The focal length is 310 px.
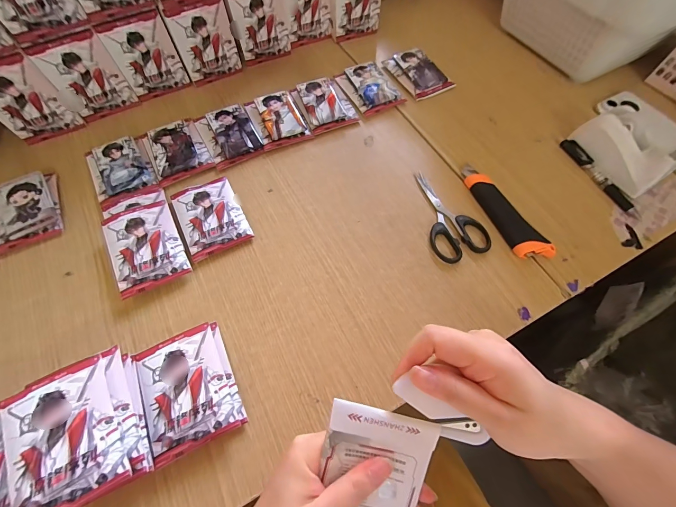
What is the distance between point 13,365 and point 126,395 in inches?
6.08

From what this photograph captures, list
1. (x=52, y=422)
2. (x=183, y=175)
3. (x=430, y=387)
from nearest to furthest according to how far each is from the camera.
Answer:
(x=430, y=387)
(x=52, y=422)
(x=183, y=175)

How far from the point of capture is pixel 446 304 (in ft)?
1.107

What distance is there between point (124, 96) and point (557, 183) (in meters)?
0.621

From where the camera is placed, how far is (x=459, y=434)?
0.207m

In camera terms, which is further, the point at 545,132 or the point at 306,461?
the point at 545,132

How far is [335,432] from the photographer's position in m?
0.208

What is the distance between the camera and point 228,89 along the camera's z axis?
1.639ft

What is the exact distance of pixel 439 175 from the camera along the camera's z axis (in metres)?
0.414

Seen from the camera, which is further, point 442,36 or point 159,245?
point 442,36

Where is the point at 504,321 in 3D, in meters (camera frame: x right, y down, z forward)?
(0.175, 0.071, 0.328)

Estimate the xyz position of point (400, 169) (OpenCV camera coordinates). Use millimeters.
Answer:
(84, -113, 420)

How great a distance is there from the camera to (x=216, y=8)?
0.430 meters

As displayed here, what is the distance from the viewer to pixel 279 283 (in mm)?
350

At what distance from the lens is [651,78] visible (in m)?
0.500

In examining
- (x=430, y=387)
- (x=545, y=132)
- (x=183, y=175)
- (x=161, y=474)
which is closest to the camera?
(x=430, y=387)

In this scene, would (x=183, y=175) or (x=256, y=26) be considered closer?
(x=183, y=175)

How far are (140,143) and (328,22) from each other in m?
0.368

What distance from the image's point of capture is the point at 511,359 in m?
0.184

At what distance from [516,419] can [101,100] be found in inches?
24.01

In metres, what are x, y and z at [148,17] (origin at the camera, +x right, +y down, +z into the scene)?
(-0.249, -0.310, 0.410)

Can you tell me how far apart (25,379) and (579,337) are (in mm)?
926

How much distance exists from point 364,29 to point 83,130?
1.563 ft
